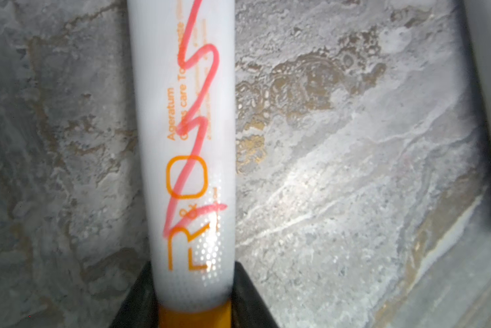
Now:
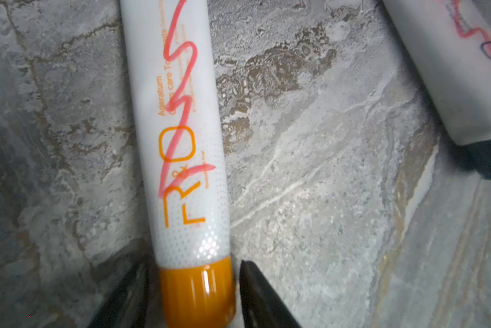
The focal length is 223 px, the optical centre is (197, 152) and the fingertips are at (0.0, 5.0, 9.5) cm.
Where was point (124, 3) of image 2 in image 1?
out of view
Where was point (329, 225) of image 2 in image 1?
[331, 264]
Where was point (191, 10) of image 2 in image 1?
out of view
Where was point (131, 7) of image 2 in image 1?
out of view
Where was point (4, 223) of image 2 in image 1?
[0, 213]
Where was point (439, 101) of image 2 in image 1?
out of view
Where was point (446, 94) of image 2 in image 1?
out of view
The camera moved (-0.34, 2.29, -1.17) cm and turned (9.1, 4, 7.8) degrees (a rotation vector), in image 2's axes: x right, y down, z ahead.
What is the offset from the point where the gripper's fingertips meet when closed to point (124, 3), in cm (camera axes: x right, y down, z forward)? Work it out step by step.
Same point in image 1: out of view, so can't triangulate
Depth by eye ≈ 10.3 cm
Right of the camera ≈ -3.4 cm
Down from the camera ≈ -6.4 cm
From the fingertips = (right, down, depth) − fingertips = (-3.4, -6.4, 10.3) − (0.0, 5.0, 9.5) = (-3.4, -11.4, 0.8) cm
Would closing now pinch that exact spot? no
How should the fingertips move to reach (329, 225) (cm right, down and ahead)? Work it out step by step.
Same point in image 1: (331, 264)
Lens distortion: small
Without the rotation = (331, 264) rotated by (-9.1, -4, -7.8) degrees = (338, 286)
Shift in y = 286 − 225 = 61 px
Pixels from centre = 286 − 152 = 134 px
Depth = (focal length × move down − pixels from centre × move ahead) / shift = (223 × 2.29 − 134 × (-1.17)) / 61 = (510.67 − (-156.78)) / 61 = 667.45 / 61 = 10.9 cm
Right of the camera ≈ 6.4 cm
Down from the camera ≈ 3.4 cm
From the fingertips = (right, down, depth) − fingertips = (6.4, 3.4, 10.9) − (0.0, 5.0, 9.5) = (6.4, -1.6, 1.4) cm
Would closing now pinch that exact spot? no
